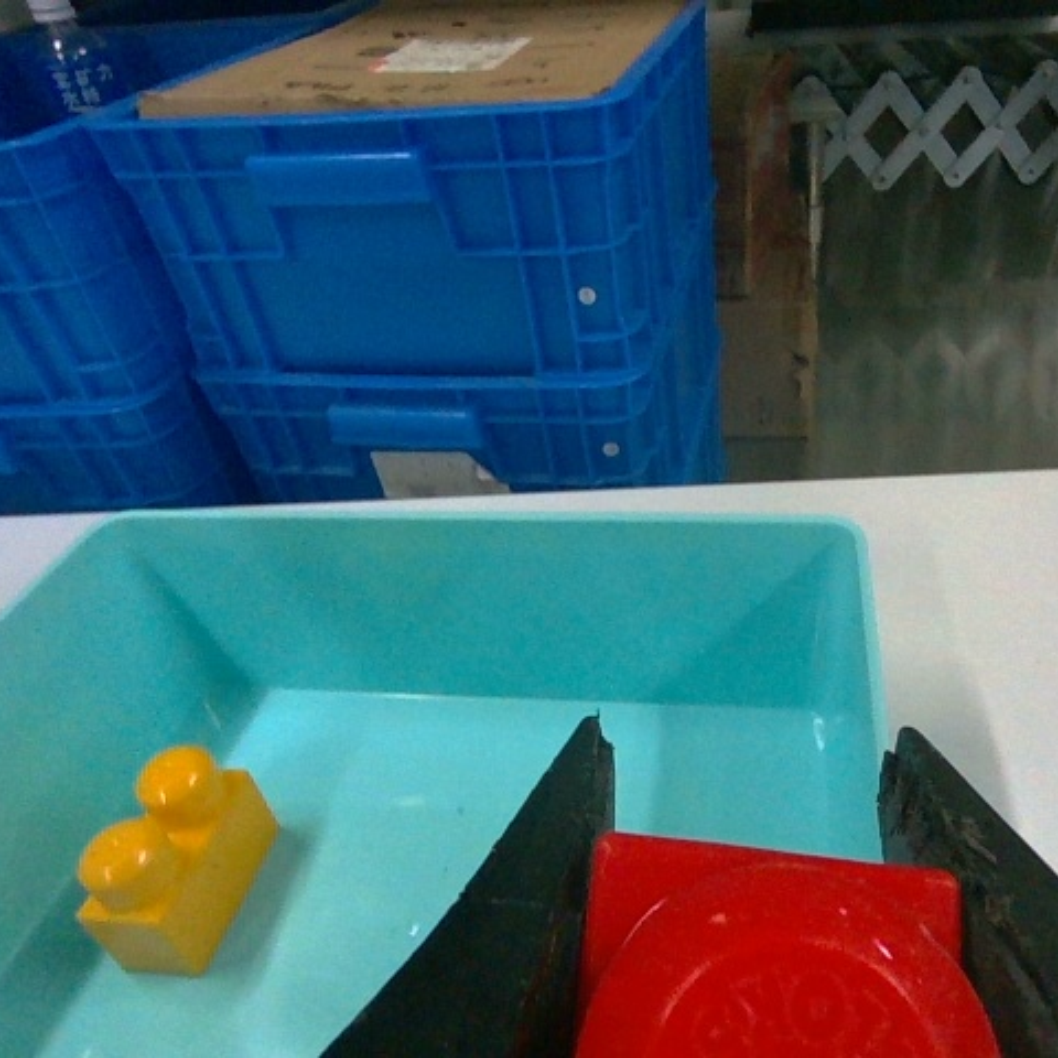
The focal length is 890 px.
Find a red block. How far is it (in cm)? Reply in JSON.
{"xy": [721, 948], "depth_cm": 6.6}
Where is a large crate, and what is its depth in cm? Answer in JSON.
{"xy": [441, 241], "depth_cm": 50.8}
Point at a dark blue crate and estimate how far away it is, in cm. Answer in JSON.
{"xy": [153, 450], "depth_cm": 59.2}
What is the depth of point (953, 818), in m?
0.081
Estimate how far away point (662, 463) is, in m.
0.638
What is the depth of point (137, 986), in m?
0.307
